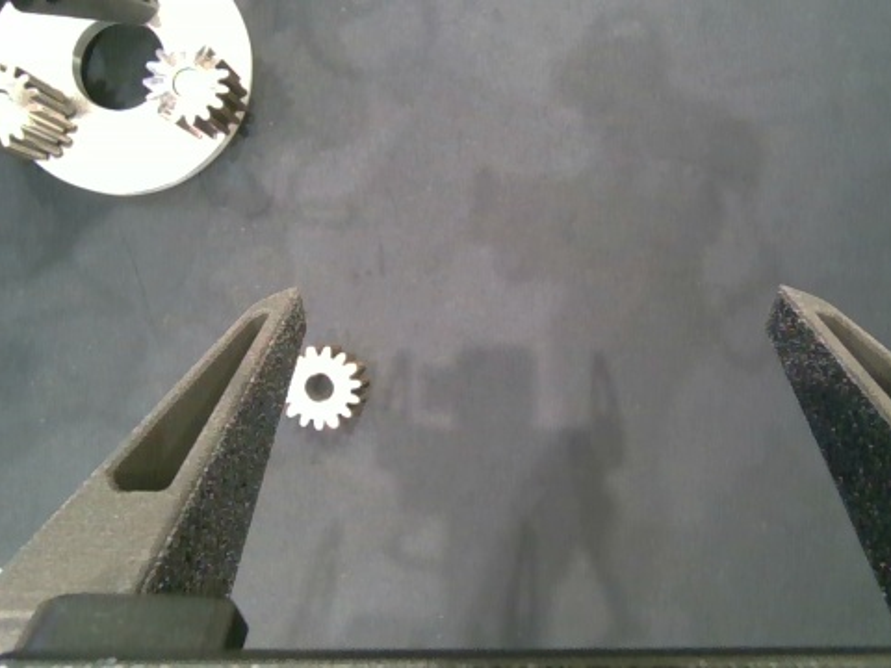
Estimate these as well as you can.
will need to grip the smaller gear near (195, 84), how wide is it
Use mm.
44 mm

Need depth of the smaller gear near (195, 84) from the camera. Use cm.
28.9 cm

